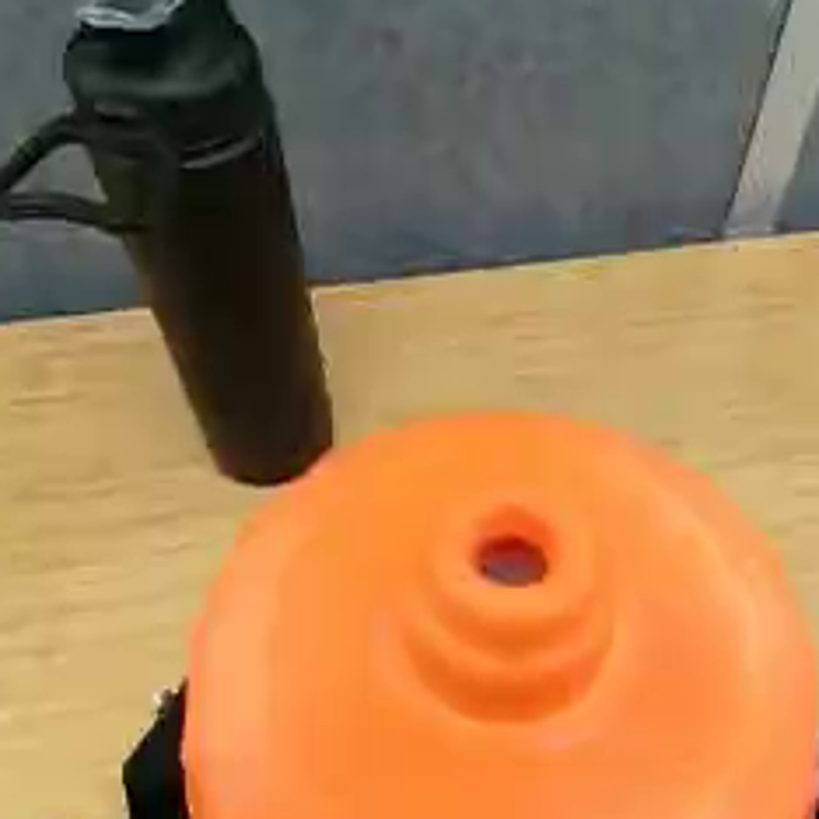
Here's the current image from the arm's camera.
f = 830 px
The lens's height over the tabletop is 386mm.
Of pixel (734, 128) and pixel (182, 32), pixel (734, 128) is lower.
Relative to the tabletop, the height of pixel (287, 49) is 149mm.
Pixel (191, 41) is 242mm above the tabletop.
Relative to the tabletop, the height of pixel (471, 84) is 119mm.
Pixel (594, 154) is 62mm above the tabletop.
